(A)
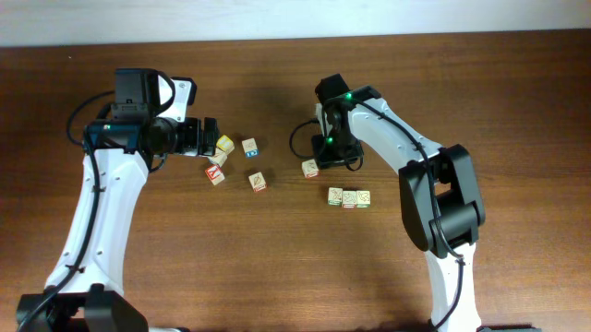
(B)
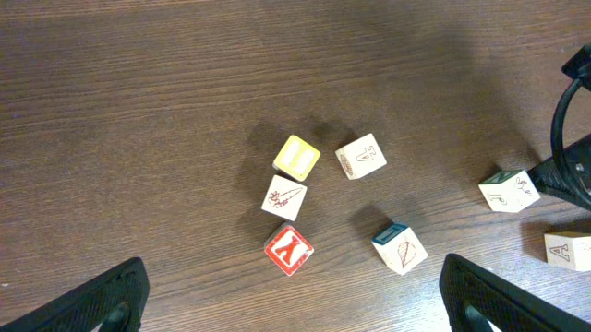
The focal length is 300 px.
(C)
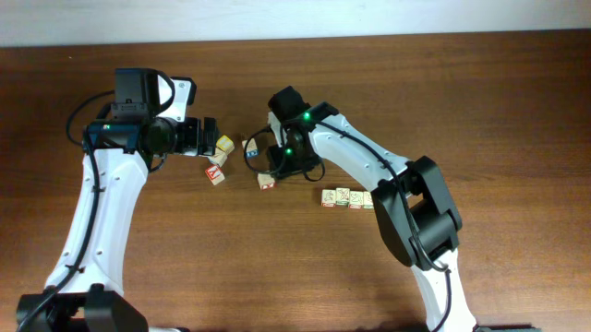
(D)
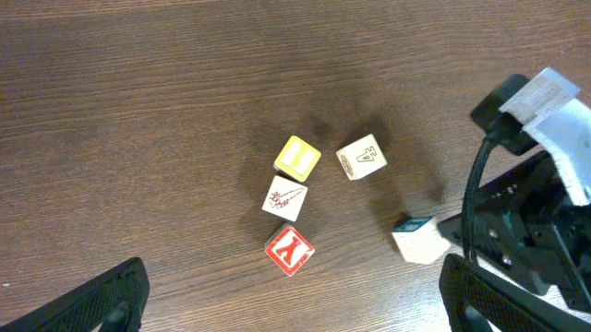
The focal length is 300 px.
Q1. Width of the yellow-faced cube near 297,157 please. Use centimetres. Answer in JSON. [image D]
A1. {"answer_cm": 3.0}

